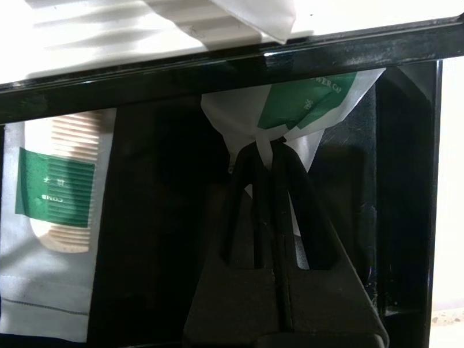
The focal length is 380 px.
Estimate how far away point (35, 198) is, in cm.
14.7
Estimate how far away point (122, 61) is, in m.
0.089
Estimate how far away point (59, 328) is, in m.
0.171
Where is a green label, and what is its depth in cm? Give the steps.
Location: (54, 178)
Opposite edges: (17, 182), (91, 193)
Size in pixels = √((91 - 17)² + (193 - 182)²) = 75 px
Physical size ≈ 2.9 cm
Distance from the camera = focal length × physical size / size in pixels = 380 × 2.9 / 75 = 14.7 cm
